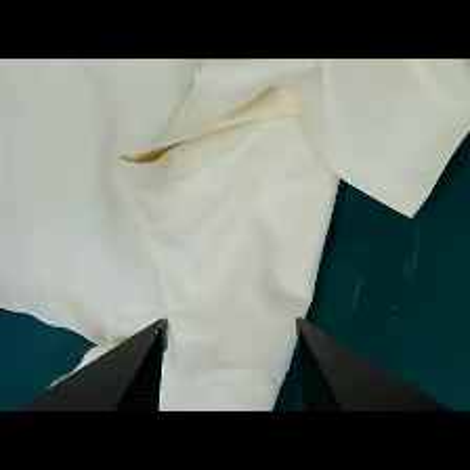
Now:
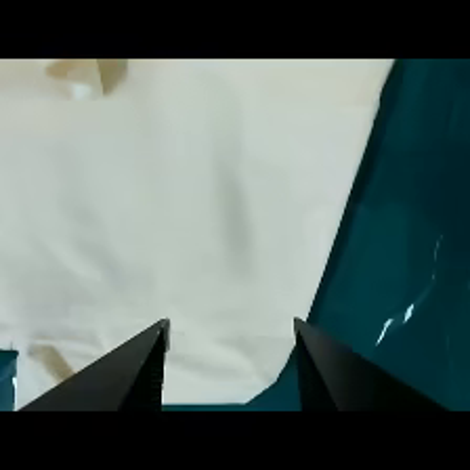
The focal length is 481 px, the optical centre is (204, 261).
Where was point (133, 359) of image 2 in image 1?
on the gripper
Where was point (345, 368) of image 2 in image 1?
on the gripper
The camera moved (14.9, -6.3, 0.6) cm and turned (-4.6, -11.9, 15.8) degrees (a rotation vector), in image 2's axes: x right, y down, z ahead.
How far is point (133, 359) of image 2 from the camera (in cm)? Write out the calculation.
In image 1: it moves with the camera, so can't triangulate
Depth by eye ≈ 13.2 cm
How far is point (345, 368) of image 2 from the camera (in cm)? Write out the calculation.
In image 1: it moves with the camera, so can't triangulate
Depth by eye ≈ 12.4 cm
